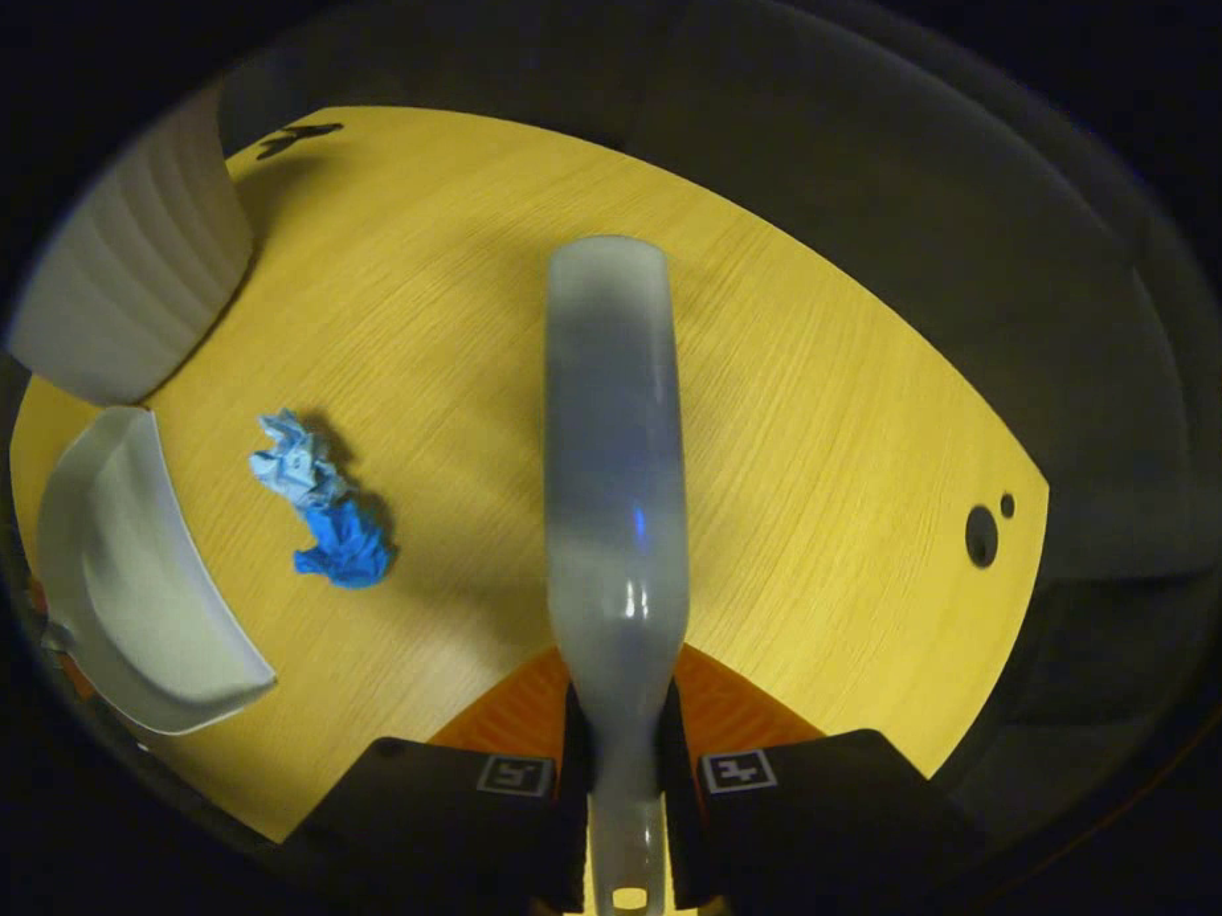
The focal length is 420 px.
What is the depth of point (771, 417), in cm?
22.5
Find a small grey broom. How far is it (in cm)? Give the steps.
Pixel: (611, 434)
Endpoints: (549, 584), (689, 579)
Size in pixels = sqrt((689 - 549)^2 + (584 - 579)^2) = 140 px
Physical size: about 3.4 cm
Distance = focal length * physical size / size in pixels = 420 * 3.4 / 140 = 10.2 cm
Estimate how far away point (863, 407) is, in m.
0.243
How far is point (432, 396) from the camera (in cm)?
19.2
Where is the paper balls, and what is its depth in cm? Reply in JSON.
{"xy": [321, 507], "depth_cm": 15.2}
